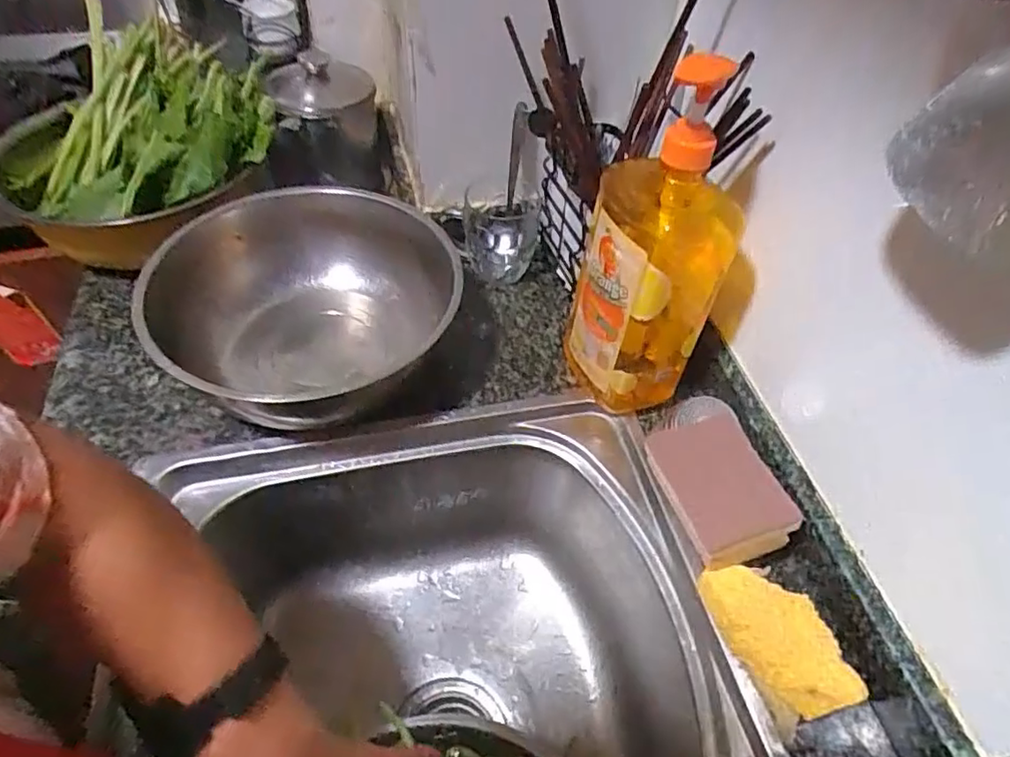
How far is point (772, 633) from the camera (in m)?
0.411
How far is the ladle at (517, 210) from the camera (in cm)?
61.9
